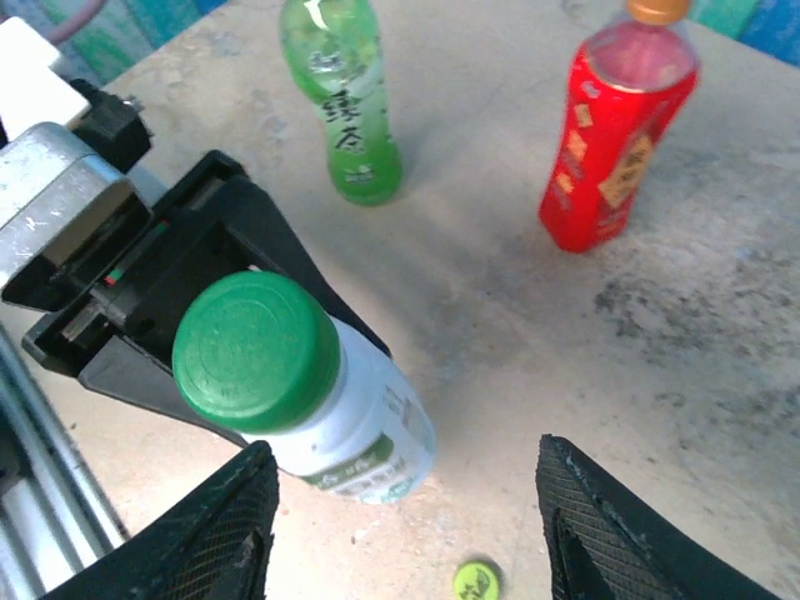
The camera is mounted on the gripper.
A point one quarter of the way from the green bottle at pixel (329, 36) toward the red bottle at pixel (634, 75) lies on which side of the green bottle at pixel (329, 36), right or left?
Options: right | left
Answer: right
Suppose the image were accidentally flipped horizontally. Would the red bottle at pixel (634, 75) then show up to the left or right of the dark green cap at pixel (256, 359)?
Options: left | right
Answer: left
If paint floods the photo upward from the bottom, does the dark green cap at pixel (256, 359) stay clear of it longer than the red bottle at pixel (634, 75)?
Options: yes | no
Answer: no
If objects in the photo were listed from top to bottom, which of the red bottle at pixel (634, 75) or the dark green cap at pixel (256, 359) would come earlier?
Options: the dark green cap | the red bottle
Answer: the red bottle
